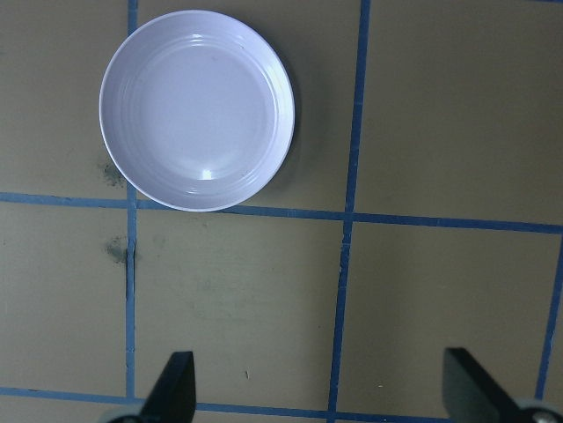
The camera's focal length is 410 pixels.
The camera's distance to the spot at (x=54, y=150) comes out to 445mm.
The camera's distance to the spot at (x=221, y=241) comes out to 455mm.
The camera's distance to the spot at (x=324, y=363) comes out to 473mm.
The camera's distance to the spot at (x=257, y=359) comes out to 474mm.
The camera's distance to the spot at (x=350, y=74) comes out to 427mm.
